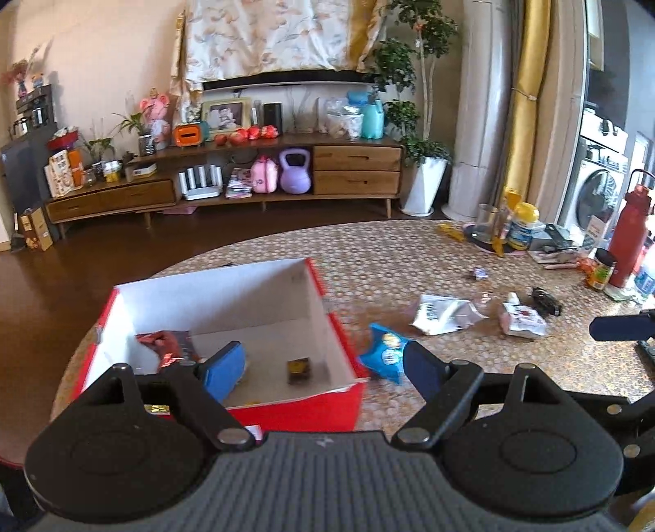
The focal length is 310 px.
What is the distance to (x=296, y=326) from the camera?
17.55 inches

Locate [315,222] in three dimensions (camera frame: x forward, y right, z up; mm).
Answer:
(1809, -51, 301)

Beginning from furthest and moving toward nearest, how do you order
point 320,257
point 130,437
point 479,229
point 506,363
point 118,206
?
point 118,206
point 479,229
point 320,257
point 506,363
point 130,437

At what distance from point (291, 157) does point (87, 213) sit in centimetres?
146.4

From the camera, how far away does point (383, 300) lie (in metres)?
0.500

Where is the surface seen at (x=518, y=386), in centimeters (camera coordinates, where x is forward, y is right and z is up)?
(7.2, 5.7, -3.3)

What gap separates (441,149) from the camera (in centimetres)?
164.8

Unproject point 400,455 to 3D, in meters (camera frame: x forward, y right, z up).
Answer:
(0.051, 0.015, -0.036)

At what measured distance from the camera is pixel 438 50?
4.442 feet

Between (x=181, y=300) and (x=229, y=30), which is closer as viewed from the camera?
(x=181, y=300)

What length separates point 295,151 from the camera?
164.1cm

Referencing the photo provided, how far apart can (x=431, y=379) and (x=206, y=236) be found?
1.762 metres

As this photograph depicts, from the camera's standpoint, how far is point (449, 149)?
177.2 cm

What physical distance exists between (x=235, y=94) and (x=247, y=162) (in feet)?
1.561

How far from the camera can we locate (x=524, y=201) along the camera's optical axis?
1.572 meters

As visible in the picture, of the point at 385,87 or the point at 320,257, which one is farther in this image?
the point at 385,87

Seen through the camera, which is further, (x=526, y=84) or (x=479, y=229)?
(x=526, y=84)

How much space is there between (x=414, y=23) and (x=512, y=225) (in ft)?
4.834

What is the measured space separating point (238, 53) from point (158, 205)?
105.4cm

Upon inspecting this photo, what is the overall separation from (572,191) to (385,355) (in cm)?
184.4

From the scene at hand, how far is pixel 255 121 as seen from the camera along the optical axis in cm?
174.5

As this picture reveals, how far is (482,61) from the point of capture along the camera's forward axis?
4.121 feet

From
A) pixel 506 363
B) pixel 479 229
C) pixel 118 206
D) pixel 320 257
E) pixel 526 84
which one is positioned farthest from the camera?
pixel 118 206
